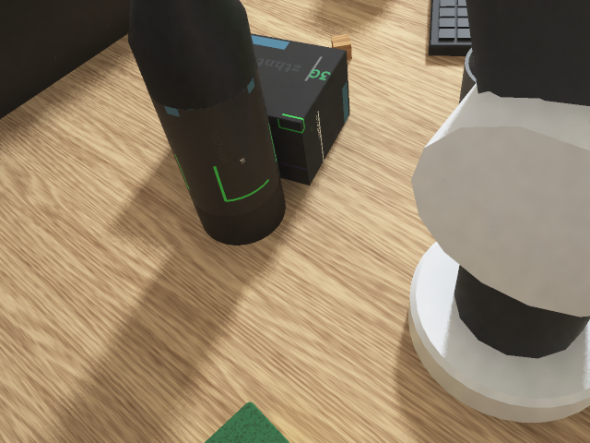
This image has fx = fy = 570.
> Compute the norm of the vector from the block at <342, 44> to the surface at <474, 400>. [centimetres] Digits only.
38.8
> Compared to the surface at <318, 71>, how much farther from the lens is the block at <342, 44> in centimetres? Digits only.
11.2
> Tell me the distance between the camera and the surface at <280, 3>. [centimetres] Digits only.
69.9
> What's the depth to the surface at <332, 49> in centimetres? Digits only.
50.7
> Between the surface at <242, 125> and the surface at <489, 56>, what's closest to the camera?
surface at <489, 56>
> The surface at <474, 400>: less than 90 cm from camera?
yes
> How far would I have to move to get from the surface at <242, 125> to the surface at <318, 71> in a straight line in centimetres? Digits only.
13.3
